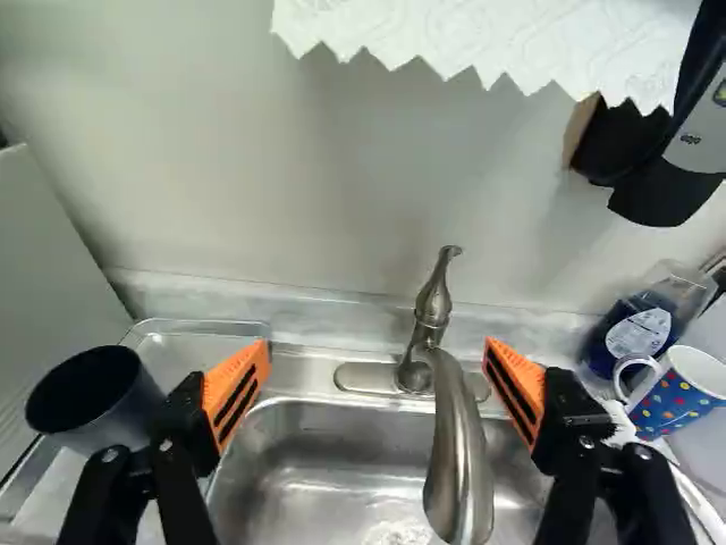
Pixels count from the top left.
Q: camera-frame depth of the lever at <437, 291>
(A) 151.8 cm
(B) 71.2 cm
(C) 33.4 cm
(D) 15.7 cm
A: (C) 33.4 cm
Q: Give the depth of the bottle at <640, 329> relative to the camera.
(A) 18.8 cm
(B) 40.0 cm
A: (B) 40.0 cm
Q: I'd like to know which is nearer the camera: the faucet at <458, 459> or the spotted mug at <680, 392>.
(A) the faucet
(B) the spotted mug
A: (A) the faucet
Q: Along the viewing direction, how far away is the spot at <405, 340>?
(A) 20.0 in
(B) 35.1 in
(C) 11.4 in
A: (A) 20.0 in
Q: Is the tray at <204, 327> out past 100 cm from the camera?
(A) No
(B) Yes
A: (A) No
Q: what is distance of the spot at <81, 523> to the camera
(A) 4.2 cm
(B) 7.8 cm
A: (B) 7.8 cm
